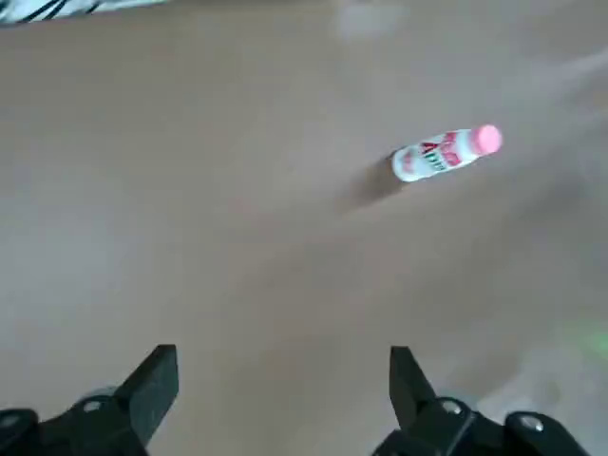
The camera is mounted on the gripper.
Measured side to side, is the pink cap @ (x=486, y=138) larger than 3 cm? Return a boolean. true
